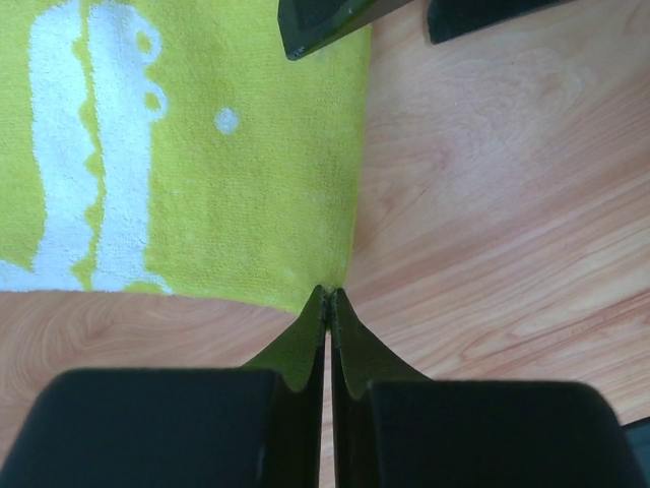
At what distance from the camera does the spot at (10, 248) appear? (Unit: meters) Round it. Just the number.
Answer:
0.17
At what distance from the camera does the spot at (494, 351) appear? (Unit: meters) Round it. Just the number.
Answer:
0.19
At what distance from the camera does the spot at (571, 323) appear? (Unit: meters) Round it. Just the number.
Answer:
0.18
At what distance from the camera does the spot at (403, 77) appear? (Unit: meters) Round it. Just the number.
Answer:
0.16
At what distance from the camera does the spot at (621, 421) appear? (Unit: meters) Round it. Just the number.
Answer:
0.20
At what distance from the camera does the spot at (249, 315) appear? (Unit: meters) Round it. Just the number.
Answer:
0.19
